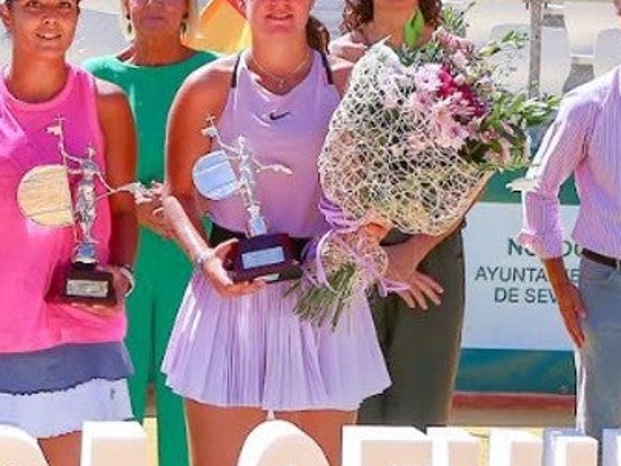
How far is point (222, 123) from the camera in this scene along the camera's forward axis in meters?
5.55

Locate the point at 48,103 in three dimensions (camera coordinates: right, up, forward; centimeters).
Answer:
(-61, 30, 550)

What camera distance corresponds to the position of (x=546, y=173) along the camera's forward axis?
21.4 ft

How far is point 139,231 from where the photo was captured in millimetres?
5911

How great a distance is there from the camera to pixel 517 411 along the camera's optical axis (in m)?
10.6

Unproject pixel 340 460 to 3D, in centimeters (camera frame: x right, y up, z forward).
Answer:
(7, -54, 562)

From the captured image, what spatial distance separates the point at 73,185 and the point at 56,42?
1.08 feet

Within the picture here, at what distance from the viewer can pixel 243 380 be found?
546cm

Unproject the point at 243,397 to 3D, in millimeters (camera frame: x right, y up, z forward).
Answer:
(-154, -378, 5466)

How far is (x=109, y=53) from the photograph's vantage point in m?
11.6

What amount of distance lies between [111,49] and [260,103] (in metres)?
6.08

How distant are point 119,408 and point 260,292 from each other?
0.42 meters

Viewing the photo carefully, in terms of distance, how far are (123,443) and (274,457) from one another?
0.29 metres

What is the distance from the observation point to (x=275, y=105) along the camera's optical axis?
5.53 m

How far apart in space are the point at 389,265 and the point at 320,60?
51 cm

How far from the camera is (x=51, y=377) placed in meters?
5.46

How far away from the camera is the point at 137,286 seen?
6493mm

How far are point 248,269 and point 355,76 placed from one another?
1.63 ft
